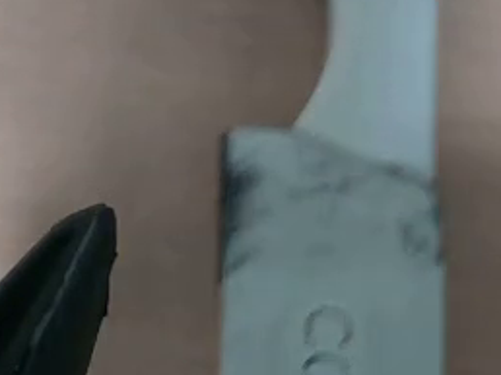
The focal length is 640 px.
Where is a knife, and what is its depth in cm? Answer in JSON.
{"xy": [334, 282], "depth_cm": 12.3}
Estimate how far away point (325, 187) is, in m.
0.126
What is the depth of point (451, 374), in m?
0.136
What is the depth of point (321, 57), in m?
0.145
